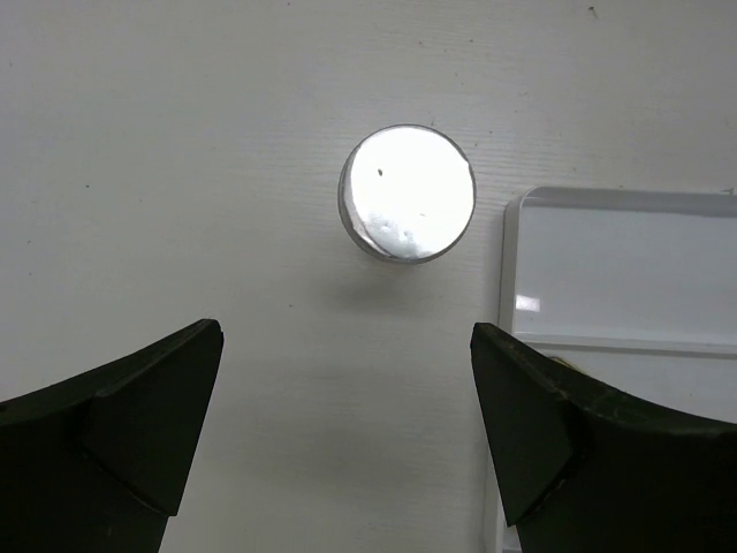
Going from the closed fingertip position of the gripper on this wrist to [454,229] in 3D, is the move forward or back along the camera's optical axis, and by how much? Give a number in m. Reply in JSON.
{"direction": "forward", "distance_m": 0.035}

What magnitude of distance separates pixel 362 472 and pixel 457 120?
270mm

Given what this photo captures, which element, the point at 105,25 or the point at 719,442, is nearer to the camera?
the point at 719,442

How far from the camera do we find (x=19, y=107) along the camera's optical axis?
0.347 m

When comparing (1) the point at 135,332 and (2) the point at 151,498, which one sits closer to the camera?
(2) the point at 151,498

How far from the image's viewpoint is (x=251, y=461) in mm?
341

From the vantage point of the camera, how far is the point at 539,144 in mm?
326

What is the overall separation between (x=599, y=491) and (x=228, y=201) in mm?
316

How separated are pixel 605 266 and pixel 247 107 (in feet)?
0.940

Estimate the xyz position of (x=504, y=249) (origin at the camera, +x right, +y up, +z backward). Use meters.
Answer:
(0.104, 0.023, -0.324)

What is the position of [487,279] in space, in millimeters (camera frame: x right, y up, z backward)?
(93, 1, -329)

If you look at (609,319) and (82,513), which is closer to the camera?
(82,513)

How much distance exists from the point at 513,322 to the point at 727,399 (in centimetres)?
16.6

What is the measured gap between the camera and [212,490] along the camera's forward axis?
1.128 feet

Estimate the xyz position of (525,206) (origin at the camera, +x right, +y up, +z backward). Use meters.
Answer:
(0.119, 0.053, -0.324)

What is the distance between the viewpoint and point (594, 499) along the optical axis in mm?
71

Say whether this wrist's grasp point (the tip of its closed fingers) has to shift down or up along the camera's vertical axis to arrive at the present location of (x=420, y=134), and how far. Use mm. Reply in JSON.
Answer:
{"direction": "up", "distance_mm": 76}

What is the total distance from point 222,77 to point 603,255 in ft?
1.013

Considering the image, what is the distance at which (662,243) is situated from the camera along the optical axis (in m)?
0.319

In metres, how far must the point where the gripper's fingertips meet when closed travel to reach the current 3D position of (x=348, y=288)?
0.186

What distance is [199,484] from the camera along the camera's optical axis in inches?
13.55

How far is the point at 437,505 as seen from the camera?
0.334m

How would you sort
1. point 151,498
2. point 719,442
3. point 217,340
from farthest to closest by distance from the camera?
point 217,340
point 151,498
point 719,442

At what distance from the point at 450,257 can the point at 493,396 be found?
21.3 cm

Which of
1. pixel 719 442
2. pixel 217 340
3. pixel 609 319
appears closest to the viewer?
pixel 719 442

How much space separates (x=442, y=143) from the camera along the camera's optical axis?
183 millimetres

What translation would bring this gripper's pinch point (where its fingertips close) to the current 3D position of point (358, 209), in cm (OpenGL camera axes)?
(0.5, 4.6, -3.7)
